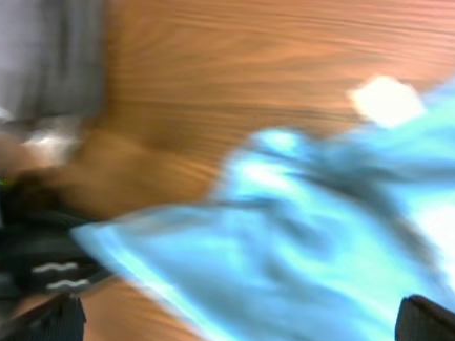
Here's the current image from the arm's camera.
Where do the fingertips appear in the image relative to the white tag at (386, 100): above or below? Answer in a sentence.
In the image, the fingertips are below the white tag at (386, 100).

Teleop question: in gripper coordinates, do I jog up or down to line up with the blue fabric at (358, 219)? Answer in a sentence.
In the gripper's frame, pointing straight at the blue fabric at (358, 219) requires the gripper to move down.

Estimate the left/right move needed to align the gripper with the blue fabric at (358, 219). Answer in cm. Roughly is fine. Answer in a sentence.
The sideways correction needed to align the end effector with the blue fabric at (358, 219) is 9cm right.

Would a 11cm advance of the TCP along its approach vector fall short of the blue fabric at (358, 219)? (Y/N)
Y

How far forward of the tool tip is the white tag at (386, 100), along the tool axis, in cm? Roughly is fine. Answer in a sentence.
Along the tool axis, the white tag at (386, 100) sits beyond the tool tip by 16cm.

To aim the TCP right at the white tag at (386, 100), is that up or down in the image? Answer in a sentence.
The gripper, to aim squarely at the white tag at (386, 100), must move in the image up.

